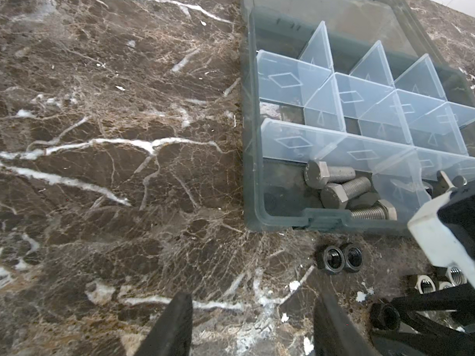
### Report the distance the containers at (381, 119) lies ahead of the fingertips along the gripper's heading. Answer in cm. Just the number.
20.1

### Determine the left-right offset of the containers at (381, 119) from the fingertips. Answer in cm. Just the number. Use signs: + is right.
+13.8

